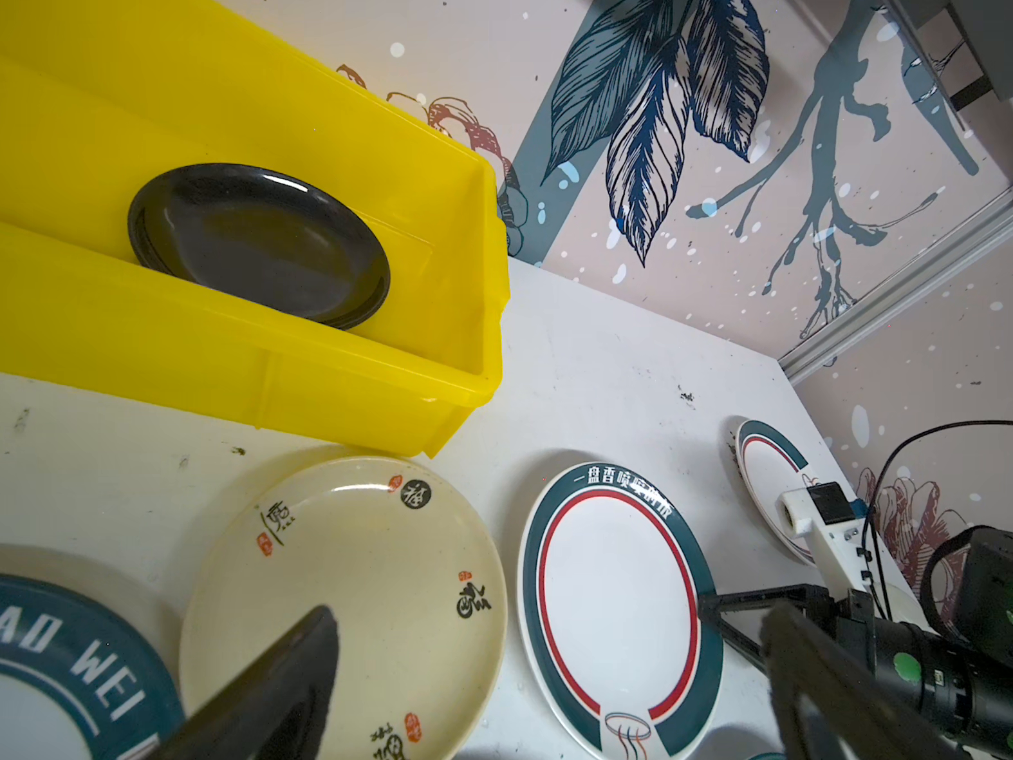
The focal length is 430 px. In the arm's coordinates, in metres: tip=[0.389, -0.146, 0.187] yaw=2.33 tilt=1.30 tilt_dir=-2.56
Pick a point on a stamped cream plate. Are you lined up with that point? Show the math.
Stamped cream plate: at (364, 538)
Spot straight below the gripper: (344, 739)
Error right in the image ≈ -0.016 m, after correcting for the viewing angle (in raw pixels, the point is right of the landing spot)
Error up in the image ≈ 0.084 m
Image right, in the arm's axes = (cos(yaw), sin(yaw)) = (cos(2.33), sin(2.33)) = (-0.688, 0.725)
Image up, in the arm's axes = (-sin(yaw), cos(yaw)) = (-0.725, -0.688)
Move = error right · image right + error up · image up = -0.016 · (-0.688, 0.725) + 0.084 · (-0.725, -0.688) = (-0.050, -0.069) m
New position = tip + move = (0.389, -0.146) + (-0.050, -0.069) = (0.339, -0.215) m
Length of the move = √((-0.050)² + (-0.069)²) = 0.085 m
Lined up (within 0.02 m)? 0.085 ≥ 0.02, so no
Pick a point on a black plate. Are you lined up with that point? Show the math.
Black plate: at (231, 227)
Spot straight below the gripper: (344, 739)
Error right in the image ≈ -0.163 m
Error up in the image ≈ 0.258 m
Image right, in the arm's axes = (cos(yaw), sin(yaw)) = (cos(2.33), sin(2.33)) = (-0.688, 0.725)
Image up, in the arm's axes = (-sin(yaw), cos(yaw)) = (-0.725, -0.688)
Move = error right · image right + error up · image up = -0.163 · (-0.688, 0.725) + 0.258 · (-0.725, -0.688) = (-0.075, -0.296) m
New position = tip + move = (0.389, -0.146) + (-0.075, -0.296) = (0.314, -0.442) m
Length of the move = √((-0.075)² + (-0.296)²) = 0.305 m
Lined up (within 0.02 m)? 0.305 ≥ 0.02, so no
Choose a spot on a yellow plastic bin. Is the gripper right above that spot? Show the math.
Yellow plastic bin: at (85, 95)
Spot straight below the gripper: (344, 739)
Error right in the image ≈ -0.275 m
Error up in the image ≈ 0.308 m
Image right, in the arm's axes = (cos(yaw), sin(yaw)) = (cos(2.33), sin(2.33)) = (-0.688, 0.725)
Image up, in the arm's axes = (-sin(yaw), cos(yaw)) = (-0.725, -0.688)
Move = error right · image right + error up · image up = -0.275 · (-0.688, 0.725) + 0.308 · (-0.725, -0.688) = (-0.034, -0.411) m
New position = tip + move = (0.389, -0.146) + (-0.034, -0.411) = (0.355, -0.557) m
Length of the move = √((-0.034)² + (-0.411)²) = 0.412 m
Lined up (within 0.02 m)? 0.412 ≥ 0.02, so no
